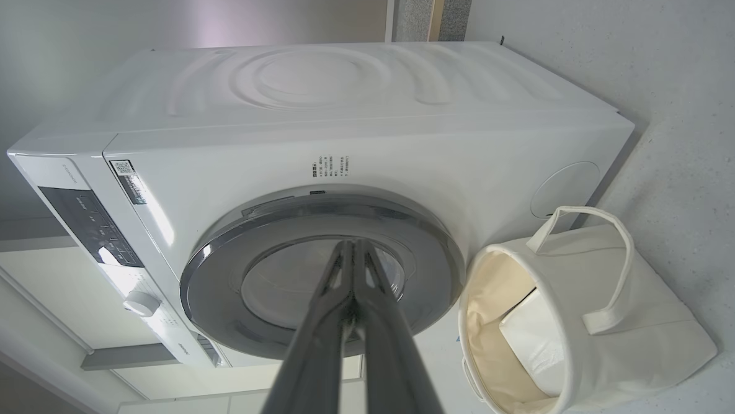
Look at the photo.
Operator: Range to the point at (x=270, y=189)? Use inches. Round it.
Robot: Its depth is about 16 in.
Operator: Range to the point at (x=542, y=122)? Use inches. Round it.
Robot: Its depth is about 16 in.
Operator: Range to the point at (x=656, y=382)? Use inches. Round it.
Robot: Its depth is about 14 in.
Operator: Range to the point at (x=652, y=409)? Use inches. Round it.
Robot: Its depth is about 18 in.
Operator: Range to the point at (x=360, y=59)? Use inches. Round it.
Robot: Its depth is about 24 in.
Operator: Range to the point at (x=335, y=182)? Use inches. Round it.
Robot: Its depth is about 16 in.
